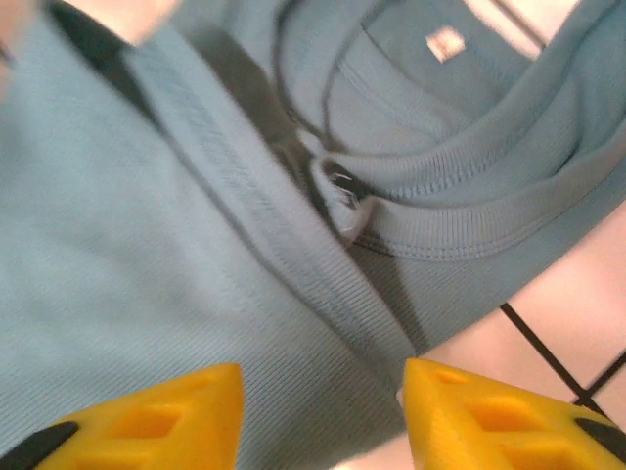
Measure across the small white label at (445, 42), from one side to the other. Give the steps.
Actual span ≈ 1.3 cm
Edges: (439, 31), (453, 55)
Span in pixels = √((453 − 439)² + (55 − 31)²) = 28 px
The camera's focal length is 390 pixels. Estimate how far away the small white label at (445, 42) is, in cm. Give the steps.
Depth = focal length × actual span / span in pixels = 390 × 1.3 / 28 = 18.1 cm
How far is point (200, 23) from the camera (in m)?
0.18
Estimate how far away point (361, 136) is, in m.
0.17
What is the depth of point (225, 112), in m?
0.13
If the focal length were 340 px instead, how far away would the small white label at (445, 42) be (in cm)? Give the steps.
Depth = focal length × actual span / span in pixels = 340 × 1.3 / 28 = 15.8 cm
